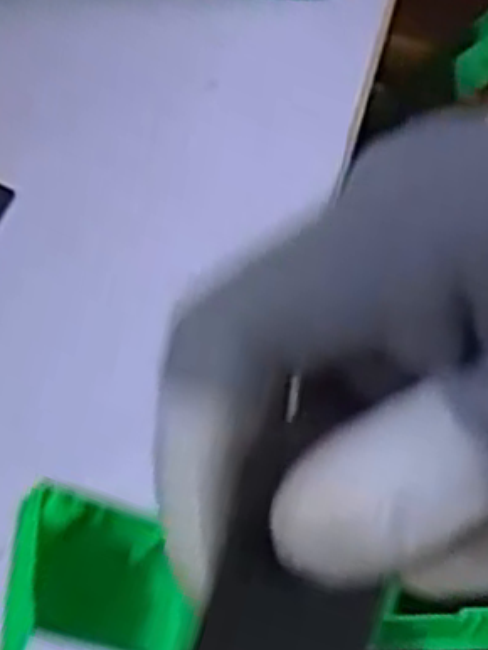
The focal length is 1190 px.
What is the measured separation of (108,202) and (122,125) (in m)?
0.031

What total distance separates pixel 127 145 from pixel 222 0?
6.7 centimetres

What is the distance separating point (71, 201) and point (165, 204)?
33 millimetres

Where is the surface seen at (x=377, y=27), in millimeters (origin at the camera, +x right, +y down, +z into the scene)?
(52, -112, 470)

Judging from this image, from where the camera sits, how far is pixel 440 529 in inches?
6.61

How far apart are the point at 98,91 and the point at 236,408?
0.284 meters

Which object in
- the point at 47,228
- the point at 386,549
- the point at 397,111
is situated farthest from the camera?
the point at 397,111

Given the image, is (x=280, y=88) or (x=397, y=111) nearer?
(x=280, y=88)

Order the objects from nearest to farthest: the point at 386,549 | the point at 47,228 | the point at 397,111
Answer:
the point at 386,549 < the point at 47,228 < the point at 397,111

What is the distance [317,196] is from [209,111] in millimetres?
49

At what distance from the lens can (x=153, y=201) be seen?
0.432m

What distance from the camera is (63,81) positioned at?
0.432 metres

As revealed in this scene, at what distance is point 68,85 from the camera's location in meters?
0.431

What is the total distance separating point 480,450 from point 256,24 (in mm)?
320

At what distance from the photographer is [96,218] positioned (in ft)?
1.396

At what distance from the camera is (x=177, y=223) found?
0.429 metres

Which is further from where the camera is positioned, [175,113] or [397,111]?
[397,111]

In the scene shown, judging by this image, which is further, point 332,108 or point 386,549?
point 332,108

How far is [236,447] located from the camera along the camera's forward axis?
6.80 inches

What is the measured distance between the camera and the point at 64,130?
0.430 m

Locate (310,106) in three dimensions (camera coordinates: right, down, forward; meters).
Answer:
(0.025, -0.080, 0.460)

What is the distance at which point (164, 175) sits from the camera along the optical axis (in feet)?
1.433

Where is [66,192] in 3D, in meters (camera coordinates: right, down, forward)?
(-0.061, -0.044, 0.426)
